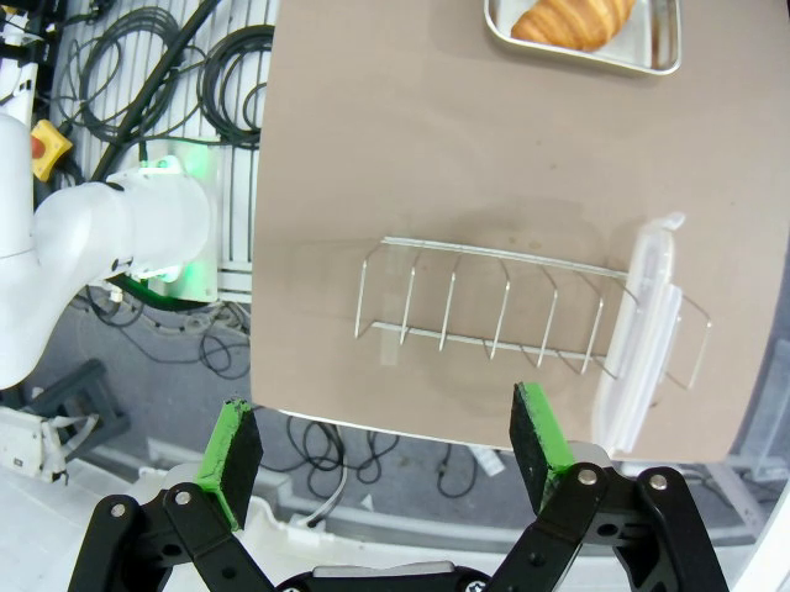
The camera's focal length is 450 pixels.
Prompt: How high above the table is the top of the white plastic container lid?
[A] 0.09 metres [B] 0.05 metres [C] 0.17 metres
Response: C

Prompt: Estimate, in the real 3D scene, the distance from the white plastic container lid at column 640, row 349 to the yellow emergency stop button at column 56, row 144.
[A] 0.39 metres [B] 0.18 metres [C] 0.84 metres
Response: C

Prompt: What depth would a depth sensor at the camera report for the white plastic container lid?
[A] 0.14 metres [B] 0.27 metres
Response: B

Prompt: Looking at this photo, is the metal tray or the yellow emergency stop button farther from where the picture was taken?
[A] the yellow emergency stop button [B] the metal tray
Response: A

